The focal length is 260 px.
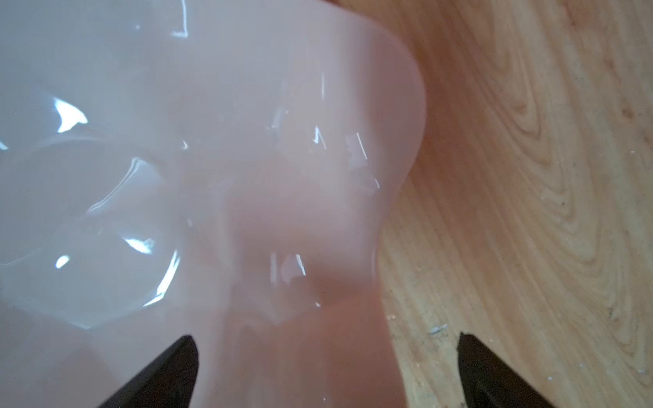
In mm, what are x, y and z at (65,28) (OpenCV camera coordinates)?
(-115, -72, 114)

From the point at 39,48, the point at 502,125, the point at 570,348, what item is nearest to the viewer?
the point at 39,48

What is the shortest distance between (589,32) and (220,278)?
252mm

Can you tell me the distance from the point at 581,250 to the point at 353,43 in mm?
185

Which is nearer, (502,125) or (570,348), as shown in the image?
(502,125)

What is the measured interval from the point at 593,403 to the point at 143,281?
0.935ft

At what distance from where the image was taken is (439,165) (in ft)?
0.487

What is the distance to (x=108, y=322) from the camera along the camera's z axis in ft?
0.412

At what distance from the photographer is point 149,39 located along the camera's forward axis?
119mm

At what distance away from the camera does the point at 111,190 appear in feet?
0.399

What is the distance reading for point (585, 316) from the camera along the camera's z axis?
0.568 ft

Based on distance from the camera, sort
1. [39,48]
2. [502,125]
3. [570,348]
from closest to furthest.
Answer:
[39,48], [502,125], [570,348]

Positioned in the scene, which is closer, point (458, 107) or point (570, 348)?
point (458, 107)

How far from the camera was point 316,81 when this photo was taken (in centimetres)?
13.3

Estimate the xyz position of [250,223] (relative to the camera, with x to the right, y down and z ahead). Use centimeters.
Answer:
(-3.8, 0.9, 13.3)

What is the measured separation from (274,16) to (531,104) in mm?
152

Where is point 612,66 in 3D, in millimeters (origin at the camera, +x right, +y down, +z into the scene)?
(178, -80, 163)

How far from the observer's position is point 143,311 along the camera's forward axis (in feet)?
0.419

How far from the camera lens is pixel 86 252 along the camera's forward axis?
4.79 inches

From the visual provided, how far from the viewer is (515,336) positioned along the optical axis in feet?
0.542

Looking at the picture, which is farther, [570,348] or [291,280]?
[570,348]

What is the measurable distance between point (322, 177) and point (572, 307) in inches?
7.04

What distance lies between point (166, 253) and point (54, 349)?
62mm
